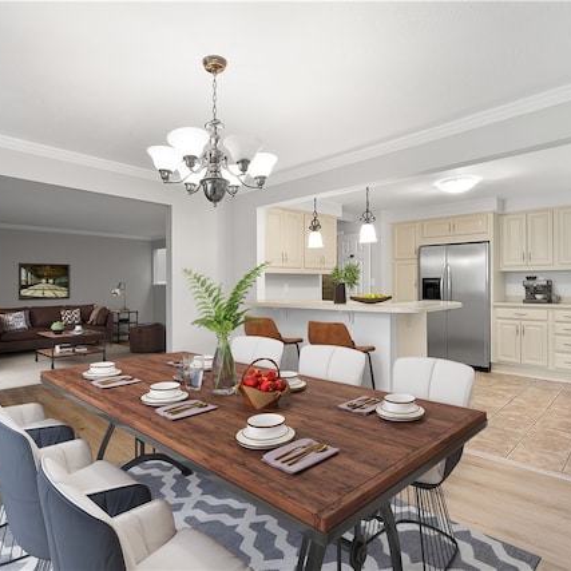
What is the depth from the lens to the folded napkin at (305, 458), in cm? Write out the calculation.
Edges: (261, 460), (339, 449)
True size across the line of sight: about 22.7 cm
Size in pixels = sqrt((339 - 261)^2 + (460 - 449)^2) = 79 px
Focal length: about 420 px
Distance = focal length * true size / size in pixels = 420 * 22.7 / 79 = 120.7 cm
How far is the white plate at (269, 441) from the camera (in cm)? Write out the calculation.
Edges: (235, 438), (295, 436)
True size across the line of sight: about 18.9 cm
Size in pixels = sqrt((295 - 235)^2 + (438 - 436)^2) = 60 px
Distance = focal length * true size / size in pixels = 420 * 18.9 / 60 = 132.3 cm
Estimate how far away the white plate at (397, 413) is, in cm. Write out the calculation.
Edges: (375, 411), (425, 413)
True size across the line of sight: about 18.3 cm
Size in pixels = sqrt((425 - 375)^2 + (413 - 411)^2) = 50 px
Distance = focal length * true size / size in pixels = 420 * 18.3 / 50 = 153.7 cm
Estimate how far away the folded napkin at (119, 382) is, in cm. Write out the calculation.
Edges: (93, 385), (137, 378)
True size across the line of sight: about 22.7 cm
Size in pixels = sqrt((137 - 93)^2 + (385 - 378)^2) = 45 px
Distance = focal length * true size / size in pixels = 420 * 22.7 / 45 = 211.9 cm
